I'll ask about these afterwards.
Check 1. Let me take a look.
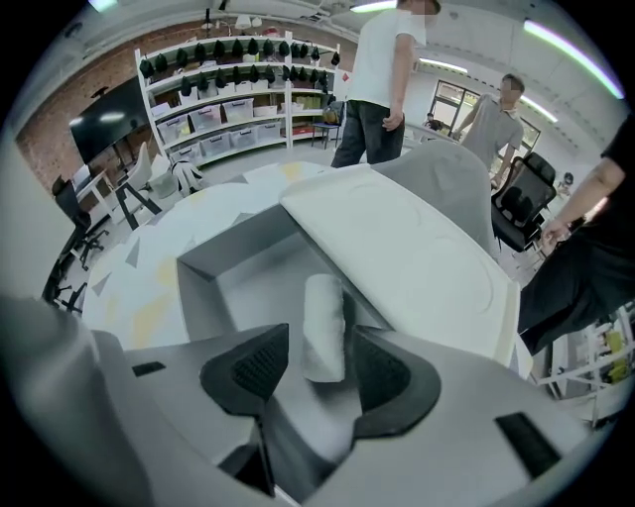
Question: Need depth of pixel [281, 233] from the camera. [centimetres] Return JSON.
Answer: {"estimate_cm": 19.1}

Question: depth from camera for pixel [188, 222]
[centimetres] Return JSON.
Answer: {"estimate_cm": 22.3}

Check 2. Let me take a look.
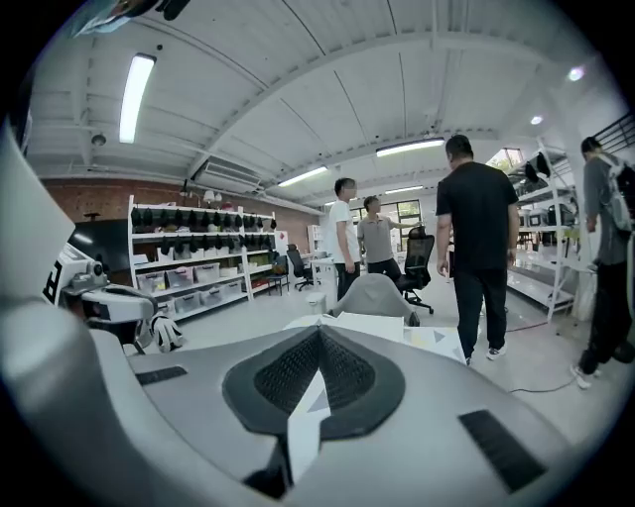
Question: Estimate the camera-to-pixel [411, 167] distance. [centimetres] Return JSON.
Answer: {"estimate_cm": 345.3}

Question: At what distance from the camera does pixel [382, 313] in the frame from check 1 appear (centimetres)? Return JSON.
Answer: {"estimate_cm": 9.6}

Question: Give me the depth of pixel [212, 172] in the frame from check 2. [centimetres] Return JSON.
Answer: {"estimate_cm": 226.3}

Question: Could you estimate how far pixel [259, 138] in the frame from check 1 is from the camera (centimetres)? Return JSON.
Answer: {"estimate_cm": 202.8}

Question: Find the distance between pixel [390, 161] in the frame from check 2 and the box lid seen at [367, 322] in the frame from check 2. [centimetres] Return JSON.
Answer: {"estimate_cm": 402.7}

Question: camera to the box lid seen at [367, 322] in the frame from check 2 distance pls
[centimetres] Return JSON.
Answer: {"estimate_cm": 51.4}

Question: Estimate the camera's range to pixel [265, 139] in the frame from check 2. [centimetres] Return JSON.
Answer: {"estimate_cm": 214.9}

